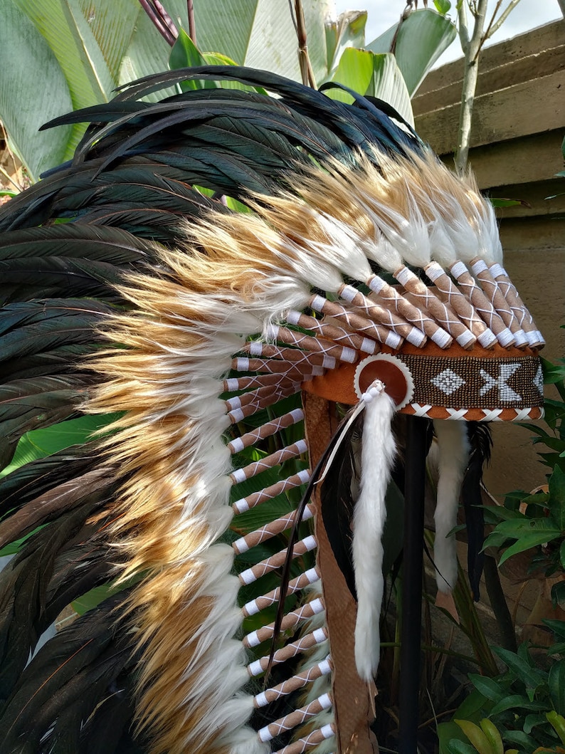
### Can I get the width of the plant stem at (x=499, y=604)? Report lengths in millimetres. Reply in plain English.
Maybe 19 mm.

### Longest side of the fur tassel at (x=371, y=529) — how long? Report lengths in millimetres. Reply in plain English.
Roughly 244 mm at its longest.

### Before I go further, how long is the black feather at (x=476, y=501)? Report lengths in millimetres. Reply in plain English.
It comes to about 164 mm.

